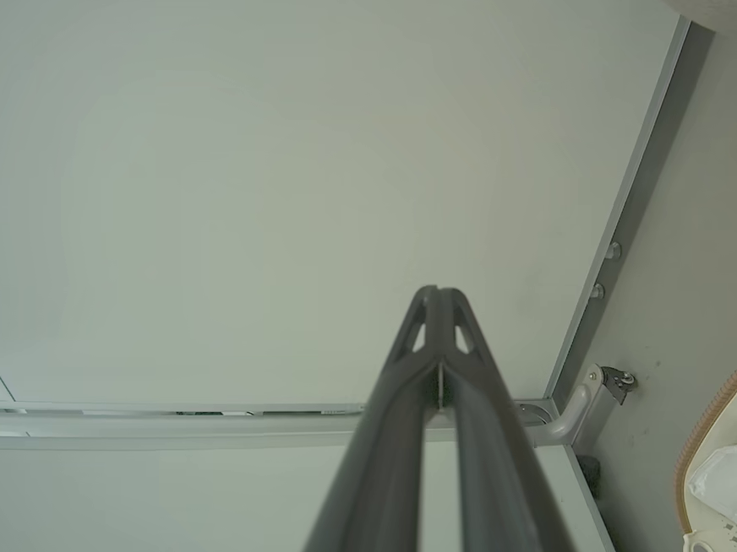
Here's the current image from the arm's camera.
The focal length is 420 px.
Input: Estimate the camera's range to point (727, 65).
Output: 50.8 cm.
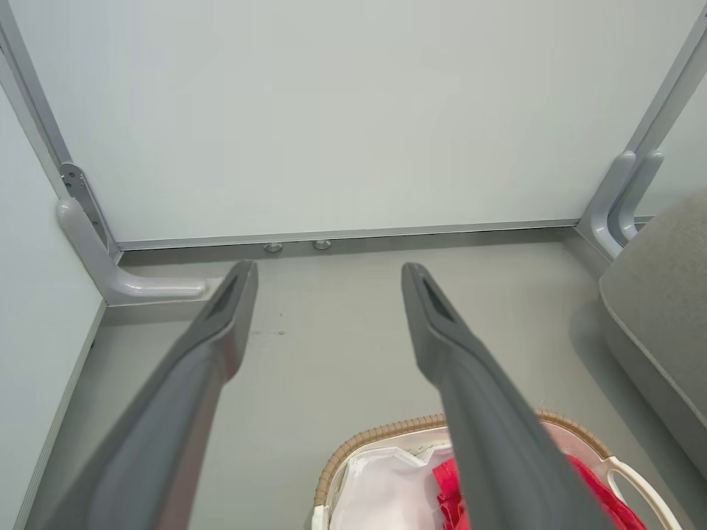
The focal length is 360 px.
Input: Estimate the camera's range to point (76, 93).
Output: 42.8 cm.
